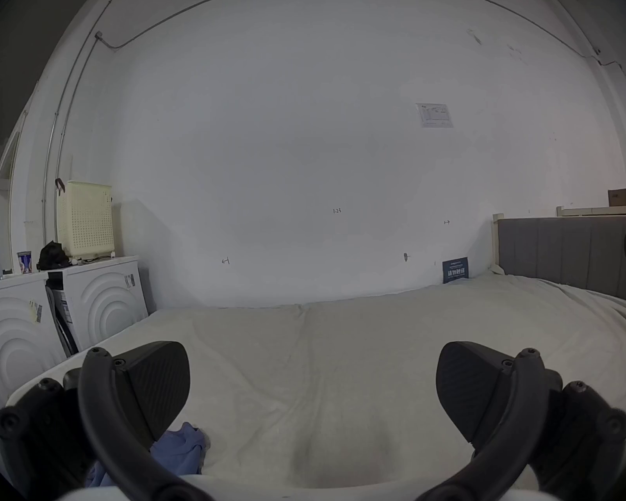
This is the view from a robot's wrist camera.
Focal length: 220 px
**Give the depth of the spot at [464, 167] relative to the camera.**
Around 105.0 centimetres.

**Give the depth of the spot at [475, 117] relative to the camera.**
Around 100.2 centimetres.

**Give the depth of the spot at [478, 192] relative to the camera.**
Around 105.8 centimetres.

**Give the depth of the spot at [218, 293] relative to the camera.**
Around 121.7 centimetres.

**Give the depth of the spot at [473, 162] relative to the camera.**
Around 104.0 centimetres.

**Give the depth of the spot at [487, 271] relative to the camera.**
Around 106.0 centimetres.

